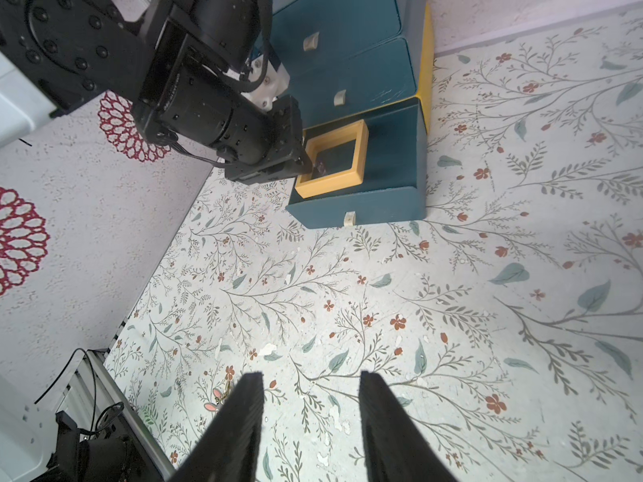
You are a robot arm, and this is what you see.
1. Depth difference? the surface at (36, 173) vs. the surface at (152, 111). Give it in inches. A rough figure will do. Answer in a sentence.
Along the viewing axis, the surface at (36, 173) lies beyond the surface at (152, 111) by 12 inches.
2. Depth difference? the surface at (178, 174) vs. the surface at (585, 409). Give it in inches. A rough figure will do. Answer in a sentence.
Along the viewing axis, the surface at (178, 174) lies beyond the surface at (585, 409) by 20 inches.
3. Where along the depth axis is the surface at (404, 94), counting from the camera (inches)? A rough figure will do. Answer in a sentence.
From the viewpoint of this photo, the surface at (404, 94) is 14 inches away.
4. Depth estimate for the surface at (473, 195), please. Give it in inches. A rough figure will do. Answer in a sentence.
The estimated depth of the surface at (473, 195) from the camera is 13 inches.
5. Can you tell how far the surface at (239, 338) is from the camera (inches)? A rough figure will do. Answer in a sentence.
The surface at (239, 338) has a depth from the camera of 16 inches.
